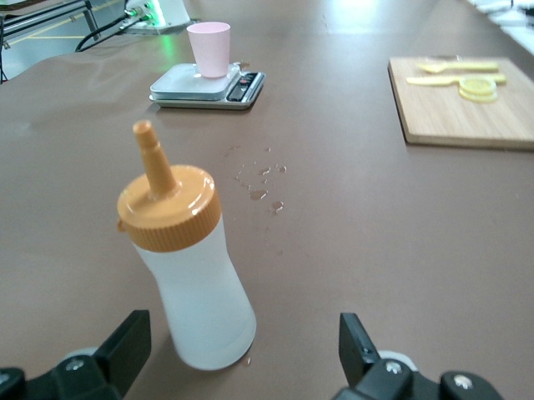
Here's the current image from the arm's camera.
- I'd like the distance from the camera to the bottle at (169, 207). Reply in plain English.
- Looking through the camera, the bottle at (169, 207) is about 16.0 centimetres away.
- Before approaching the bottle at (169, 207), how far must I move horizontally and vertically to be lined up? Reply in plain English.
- The horizontal and vertical correction to target the bottle at (169, 207) is 3.8 centimetres to the left and 5.7 centimetres up.
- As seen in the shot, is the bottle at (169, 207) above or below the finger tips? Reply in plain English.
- The bottle at (169, 207) appears above the finger tips in the shot.
